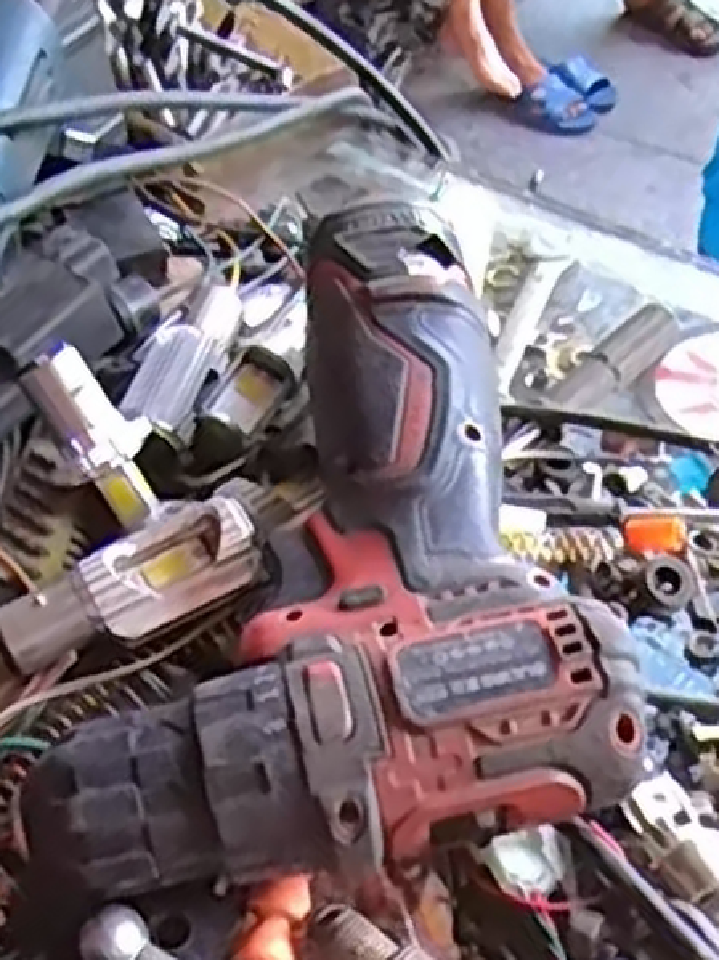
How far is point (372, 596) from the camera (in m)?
0.304
